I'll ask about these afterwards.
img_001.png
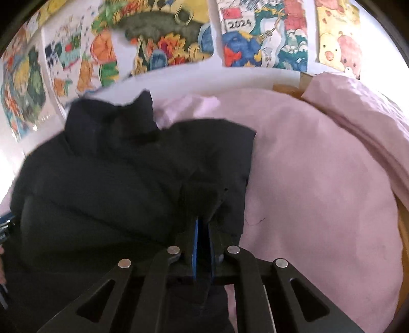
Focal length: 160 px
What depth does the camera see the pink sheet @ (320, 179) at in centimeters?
11.3
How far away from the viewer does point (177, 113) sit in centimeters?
28.8
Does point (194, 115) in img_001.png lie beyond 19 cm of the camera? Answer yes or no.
Yes
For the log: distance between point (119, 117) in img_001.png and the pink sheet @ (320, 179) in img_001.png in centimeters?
30.6
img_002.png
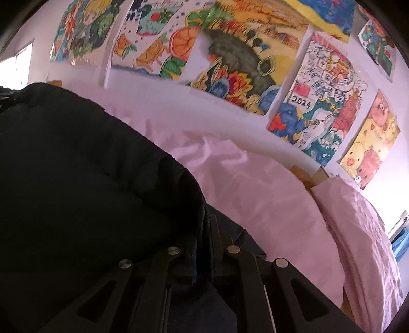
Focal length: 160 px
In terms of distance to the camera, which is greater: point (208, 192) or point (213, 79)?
point (213, 79)
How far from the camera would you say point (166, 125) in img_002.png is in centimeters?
33.5
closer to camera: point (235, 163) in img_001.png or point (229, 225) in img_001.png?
point (229, 225) in img_001.png
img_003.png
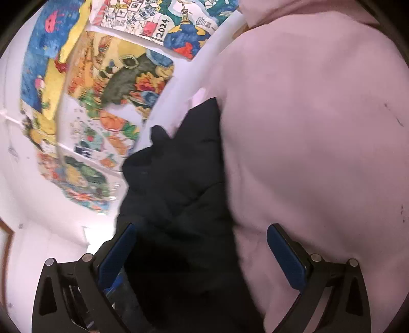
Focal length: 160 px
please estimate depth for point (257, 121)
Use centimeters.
11.0
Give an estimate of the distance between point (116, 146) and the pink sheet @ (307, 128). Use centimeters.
63.1
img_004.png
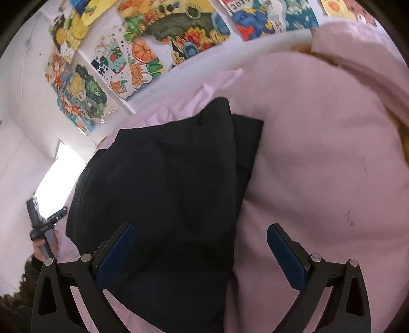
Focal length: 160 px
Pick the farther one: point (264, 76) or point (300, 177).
point (264, 76)
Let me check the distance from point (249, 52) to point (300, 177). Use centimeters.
44.3
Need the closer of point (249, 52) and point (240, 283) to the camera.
point (240, 283)
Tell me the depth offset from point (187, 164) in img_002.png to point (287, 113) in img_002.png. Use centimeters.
7.7
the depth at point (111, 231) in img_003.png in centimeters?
118.8
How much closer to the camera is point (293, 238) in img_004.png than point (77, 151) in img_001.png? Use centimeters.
10.7
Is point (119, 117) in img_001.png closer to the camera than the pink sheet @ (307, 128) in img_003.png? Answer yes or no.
No
